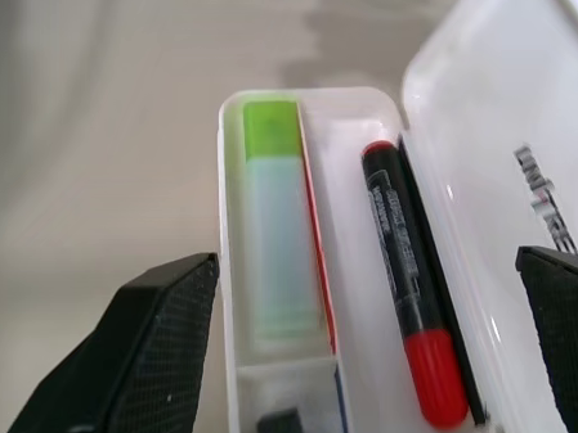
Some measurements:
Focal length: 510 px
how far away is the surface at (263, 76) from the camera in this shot approximately 28.1 cm
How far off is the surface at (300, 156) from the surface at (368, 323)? approximately 8.1 cm
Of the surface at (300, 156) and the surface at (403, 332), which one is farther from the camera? the surface at (300, 156)
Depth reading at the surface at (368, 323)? approximately 19.5 cm
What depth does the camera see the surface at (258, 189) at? approximately 22.2 cm
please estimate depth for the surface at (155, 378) approximately 7.0 cm
